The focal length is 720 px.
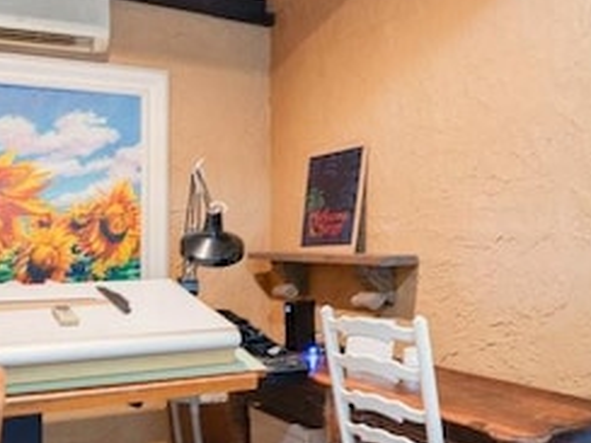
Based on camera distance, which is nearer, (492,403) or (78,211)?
(492,403)

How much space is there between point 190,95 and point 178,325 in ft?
5.92

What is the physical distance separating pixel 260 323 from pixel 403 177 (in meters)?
1.39

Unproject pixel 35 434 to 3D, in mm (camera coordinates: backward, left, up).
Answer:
(-2371, 863, -710)

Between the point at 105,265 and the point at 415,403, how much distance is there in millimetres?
1944

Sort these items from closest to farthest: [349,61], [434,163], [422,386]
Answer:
1. [422,386]
2. [434,163]
3. [349,61]

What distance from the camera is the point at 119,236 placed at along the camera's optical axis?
3.49 meters

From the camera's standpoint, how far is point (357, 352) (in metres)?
2.25

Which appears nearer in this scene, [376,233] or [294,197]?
[376,233]

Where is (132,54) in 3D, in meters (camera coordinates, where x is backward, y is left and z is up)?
(-3.58, 0.80, 0.82)

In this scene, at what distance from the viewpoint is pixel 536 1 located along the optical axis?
7.79 feet

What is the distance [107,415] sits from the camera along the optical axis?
3531 millimetres

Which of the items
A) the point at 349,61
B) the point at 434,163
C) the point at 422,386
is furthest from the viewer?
the point at 349,61

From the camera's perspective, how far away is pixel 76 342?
2.02 metres

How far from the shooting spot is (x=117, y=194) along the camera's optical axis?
3492mm

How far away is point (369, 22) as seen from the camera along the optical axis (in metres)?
3.16

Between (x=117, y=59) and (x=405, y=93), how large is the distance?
1.47 metres

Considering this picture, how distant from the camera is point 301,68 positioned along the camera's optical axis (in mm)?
3650

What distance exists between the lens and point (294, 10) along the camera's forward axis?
146 inches

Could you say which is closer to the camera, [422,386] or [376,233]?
[422,386]

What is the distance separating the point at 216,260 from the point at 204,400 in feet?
4.05

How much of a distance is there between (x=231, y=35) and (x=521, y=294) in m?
2.21

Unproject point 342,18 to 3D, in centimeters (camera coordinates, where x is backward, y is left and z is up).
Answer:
(-333, -22, 93)
